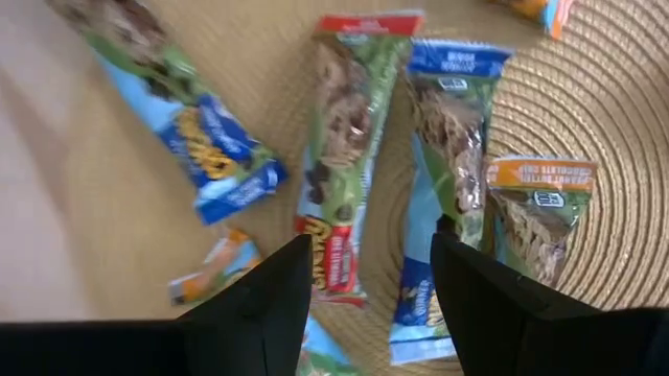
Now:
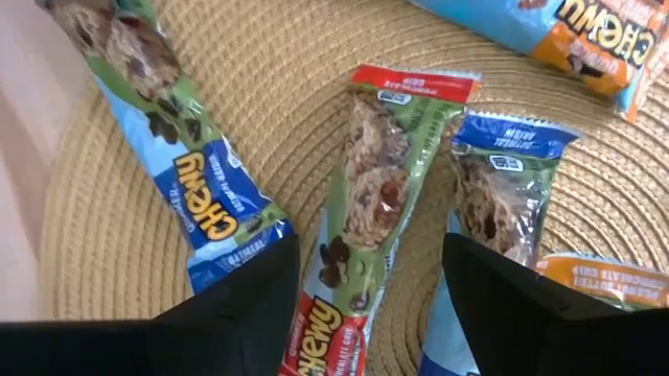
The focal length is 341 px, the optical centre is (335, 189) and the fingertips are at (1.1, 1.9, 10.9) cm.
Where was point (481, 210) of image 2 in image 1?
[434, 124]
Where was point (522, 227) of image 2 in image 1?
[469, 134]
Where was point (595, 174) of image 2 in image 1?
[533, 89]
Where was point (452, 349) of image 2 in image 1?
[422, 245]
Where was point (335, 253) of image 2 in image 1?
[318, 175]
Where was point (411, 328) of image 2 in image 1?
[391, 229]
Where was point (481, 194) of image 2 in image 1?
[433, 111]
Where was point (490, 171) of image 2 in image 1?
[439, 91]
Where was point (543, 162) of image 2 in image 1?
[484, 80]
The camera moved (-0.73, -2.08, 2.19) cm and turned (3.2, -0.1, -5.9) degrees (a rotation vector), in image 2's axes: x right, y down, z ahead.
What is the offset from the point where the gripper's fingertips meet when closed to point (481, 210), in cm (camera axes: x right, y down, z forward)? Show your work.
Match in image 1: (434, 124)
Lens distortion: small
With the camera's turn undone = (434, 124) rotated by (-3.2, 0.1, 5.9) degrees = (439, 154)
Parallax in y = 154 - 210 = -56 px
Pixels from centre = 154 - 189 = -35 px
Depth = (focal length × move down - pixels from centre × move ahead) / parallax = (341 × (-2.08) - (-35) × 2.19) / (-56) = (-709.28 - (-76.65)) / (-56) = -632.63 / (-56) = 11.3 cm
Right of the camera = (x - centre x) × depth / focal length = (481 - 335) × 11.3 / 341 = 4.8 cm
Down from the camera = (y - centre y) × depth / focal length = (210 - 189) × 11.3 / 341 = 0.7 cm
From the fingertips = (right, down, depth) - fingertips = (4.8, 0.7, 11.3) - (1.1, 1.9, 10.9) = (3.7, -1.2, 0.4) cm
Would closing now pinch that exact spot? maybe
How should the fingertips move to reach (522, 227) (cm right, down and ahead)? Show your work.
Match in image 1: (469, 134)
Lens distortion: small
With the camera's turn undone = (469, 134) rotated by (-3.2, 0.1, 5.9) degrees = (473, 167)
Parallax in y = 167 - 227 = -60 px
Pixels from centre = 167 - 189 = -22 px
Depth = (focal length × move down - pixels from centre × move ahead) / parallax = (341 × (-2.08) - (-22) × 2.19) / (-60) = (-709.28 - (-48.18)) / (-60) = -661.1 / (-60) = 11.0 cm
Right of the camera = (x - centre x) × depth / focal length = (522 - 335) × 11.0 / 341 = 6.0 cm
Down from the camera = (y - centre y) × depth / focal length = (227 - 189) × 11.0 / 341 = 1.2 cm
From the fingertips = (right, down, depth) - fingertips = (6.0, 1.2, 11.0) - (1.1, 1.9, 10.9) = (4.9, -0.7, 0.1) cm
Would closing now pinch that exact spot? no
